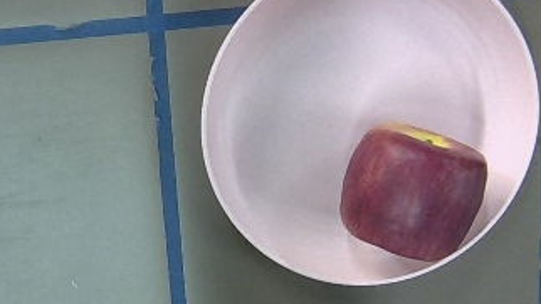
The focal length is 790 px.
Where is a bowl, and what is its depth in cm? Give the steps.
Location: (375, 36)
Endpoints: (202, 117), (538, 117)
Size in pixels = 538 - 202 = 336 px
True size: about 19.5 cm
Distance from the camera = focal length * true size / size in pixels = 790 * 19.5 / 336 = 45.8 cm
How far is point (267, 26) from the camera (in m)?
0.46
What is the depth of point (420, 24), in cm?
46.5
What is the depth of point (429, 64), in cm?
47.2
